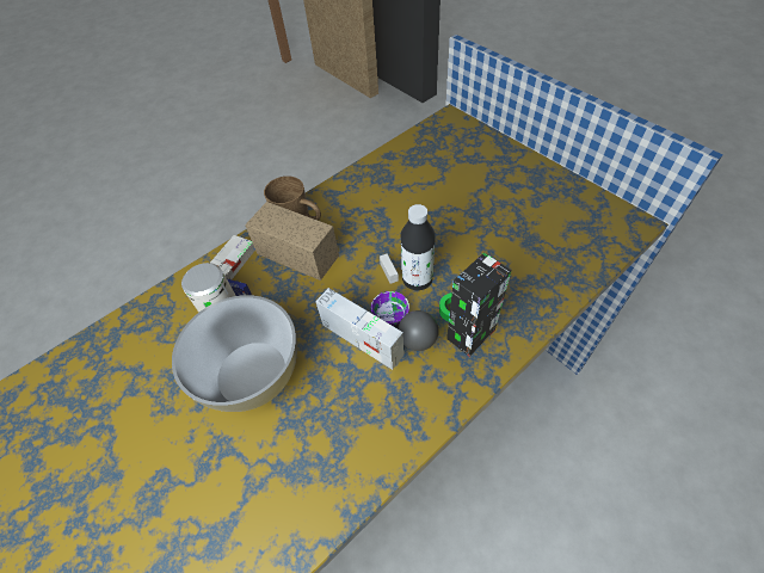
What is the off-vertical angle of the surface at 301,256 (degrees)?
0 degrees
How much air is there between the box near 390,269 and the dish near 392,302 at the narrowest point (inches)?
1.3 in
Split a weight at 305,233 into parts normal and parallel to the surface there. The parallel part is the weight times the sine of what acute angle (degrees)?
0 degrees
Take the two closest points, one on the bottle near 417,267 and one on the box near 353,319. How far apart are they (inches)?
4.6 in
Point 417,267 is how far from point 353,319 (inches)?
5.9 in
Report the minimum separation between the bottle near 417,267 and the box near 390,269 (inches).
0.3 in
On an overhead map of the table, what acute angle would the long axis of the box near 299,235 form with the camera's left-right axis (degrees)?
28 degrees
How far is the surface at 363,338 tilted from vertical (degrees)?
1 degree
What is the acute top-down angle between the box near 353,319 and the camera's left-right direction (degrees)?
36 degrees
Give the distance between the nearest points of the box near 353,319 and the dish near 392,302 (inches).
0.8 in
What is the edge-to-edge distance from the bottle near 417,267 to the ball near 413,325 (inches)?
2.8 in
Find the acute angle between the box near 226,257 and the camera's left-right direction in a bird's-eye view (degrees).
64 degrees
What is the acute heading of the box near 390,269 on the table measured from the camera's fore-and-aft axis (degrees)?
17 degrees
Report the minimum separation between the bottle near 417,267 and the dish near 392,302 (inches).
1.3 in
